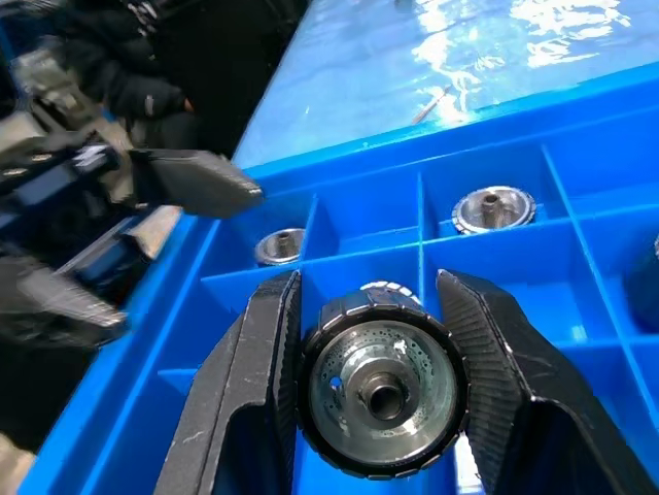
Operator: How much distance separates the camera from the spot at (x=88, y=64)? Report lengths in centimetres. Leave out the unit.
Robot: 100.2
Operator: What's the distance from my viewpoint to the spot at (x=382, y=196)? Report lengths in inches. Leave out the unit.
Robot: 8.0
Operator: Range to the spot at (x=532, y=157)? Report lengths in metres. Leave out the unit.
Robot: 0.177
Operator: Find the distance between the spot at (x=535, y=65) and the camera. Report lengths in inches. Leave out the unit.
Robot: 11.5
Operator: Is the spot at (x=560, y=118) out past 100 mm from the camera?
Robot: Yes
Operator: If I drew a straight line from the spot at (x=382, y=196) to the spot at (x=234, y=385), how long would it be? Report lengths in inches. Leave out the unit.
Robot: 6.1
